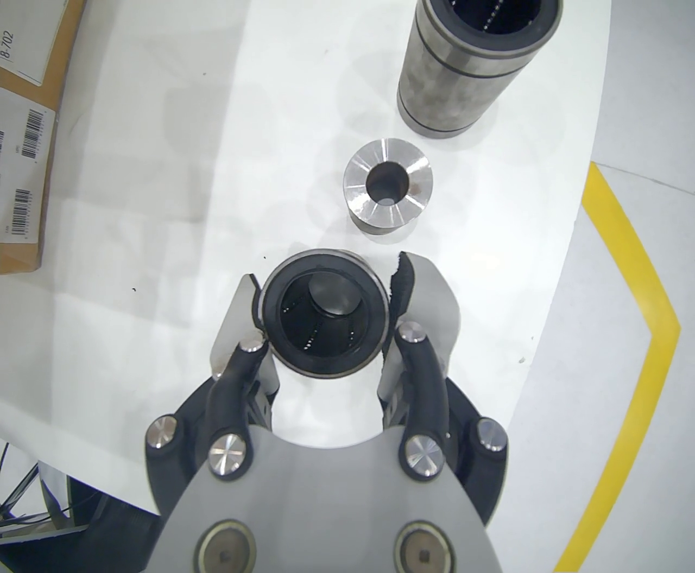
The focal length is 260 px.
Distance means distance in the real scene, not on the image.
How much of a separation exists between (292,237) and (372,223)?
7.0 cm

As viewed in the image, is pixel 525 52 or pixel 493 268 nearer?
pixel 525 52

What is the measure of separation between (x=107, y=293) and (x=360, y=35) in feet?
0.803

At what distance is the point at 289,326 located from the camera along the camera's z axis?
99 mm

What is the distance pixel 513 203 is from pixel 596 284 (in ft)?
2.726

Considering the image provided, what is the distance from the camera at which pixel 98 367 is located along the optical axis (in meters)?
0.193

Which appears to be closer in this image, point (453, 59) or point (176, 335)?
point (453, 59)

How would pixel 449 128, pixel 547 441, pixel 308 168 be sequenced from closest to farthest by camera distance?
pixel 449 128, pixel 308 168, pixel 547 441

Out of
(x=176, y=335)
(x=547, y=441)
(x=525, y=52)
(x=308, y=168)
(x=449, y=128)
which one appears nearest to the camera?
(x=525, y=52)

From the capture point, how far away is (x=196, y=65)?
0.533 feet

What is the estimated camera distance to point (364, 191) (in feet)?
0.363

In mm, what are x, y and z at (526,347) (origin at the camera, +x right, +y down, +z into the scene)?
(120, 45, 156)

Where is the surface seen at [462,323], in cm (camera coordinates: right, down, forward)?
(7.9, 3.0, 15.9)

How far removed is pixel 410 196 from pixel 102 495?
34.25 inches

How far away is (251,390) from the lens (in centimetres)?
7.9

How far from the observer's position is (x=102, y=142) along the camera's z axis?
0.575 feet

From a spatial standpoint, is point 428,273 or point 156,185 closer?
point 428,273

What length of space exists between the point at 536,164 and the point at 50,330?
36.8 centimetres

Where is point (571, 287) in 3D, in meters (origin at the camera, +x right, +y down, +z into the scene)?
(0.668, 0.034, 0.690)

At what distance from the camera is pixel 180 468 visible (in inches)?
2.48

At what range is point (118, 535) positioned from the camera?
465 millimetres

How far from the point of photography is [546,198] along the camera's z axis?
0.481 ft

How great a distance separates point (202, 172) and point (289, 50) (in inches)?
3.72
